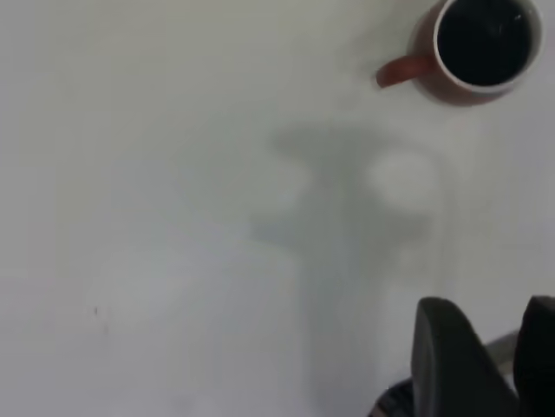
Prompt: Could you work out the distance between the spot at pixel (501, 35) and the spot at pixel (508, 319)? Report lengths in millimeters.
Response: Taking depth into account, the spot at pixel (501, 35) and the spot at pixel (508, 319) are 258 millimeters apart.

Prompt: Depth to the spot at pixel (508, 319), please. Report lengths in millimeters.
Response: The scene depth at the spot at pixel (508, 319) is 508 millimeters.

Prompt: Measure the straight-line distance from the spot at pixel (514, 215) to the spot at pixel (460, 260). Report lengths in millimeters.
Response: The spot at pixel (514, 215) and the spot at pixel (460, 260) are 63 millimeters apart.

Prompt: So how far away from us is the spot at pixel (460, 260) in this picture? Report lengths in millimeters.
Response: The spot at pixel (460, 260) lies at roughly 506 millimeters from the camera.

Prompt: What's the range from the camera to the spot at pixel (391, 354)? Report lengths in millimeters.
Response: The scene depth at the spot at pixel (391, 354) is 528 millimeters.

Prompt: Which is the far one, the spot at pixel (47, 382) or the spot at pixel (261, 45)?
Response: Of the spot at pixel (47, 382) and the spot at pixel (261, 45), the more distant from the viewpoint is the spot at pixel (47, 382).

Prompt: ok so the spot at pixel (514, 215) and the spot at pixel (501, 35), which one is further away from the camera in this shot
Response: From the camera's viewpoint, the farther of the spot at pixel (514, 215) and the spot at pixel (501, 35) is the spot at pixel (514, 215).

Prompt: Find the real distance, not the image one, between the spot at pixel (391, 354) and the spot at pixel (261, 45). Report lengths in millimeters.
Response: As the crow flies, the spot at pixel (391, 354) to the spot at pixel (261, 45) is 325 millimeters.

